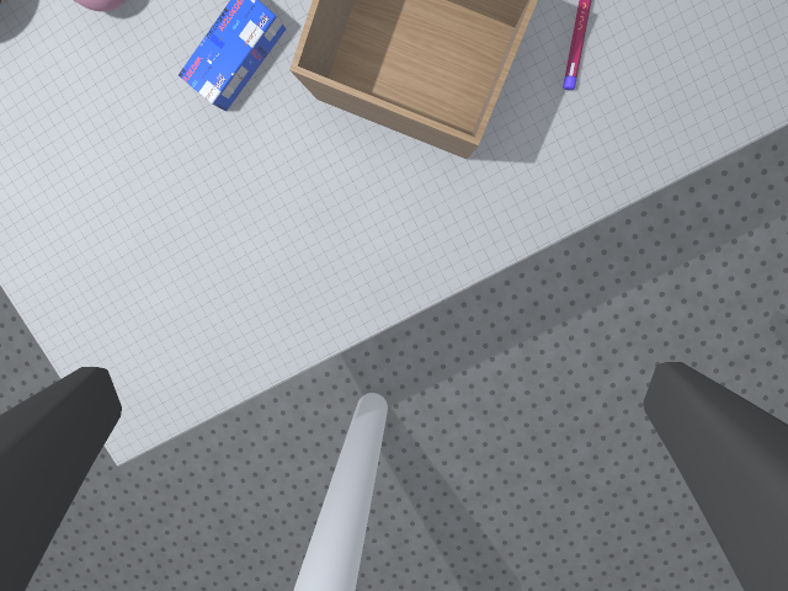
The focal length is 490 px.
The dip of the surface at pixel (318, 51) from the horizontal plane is 90°.
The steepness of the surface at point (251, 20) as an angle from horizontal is 0°.
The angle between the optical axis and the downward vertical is 10°.
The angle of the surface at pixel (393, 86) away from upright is 90°.
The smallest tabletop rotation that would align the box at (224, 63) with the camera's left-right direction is 50°.
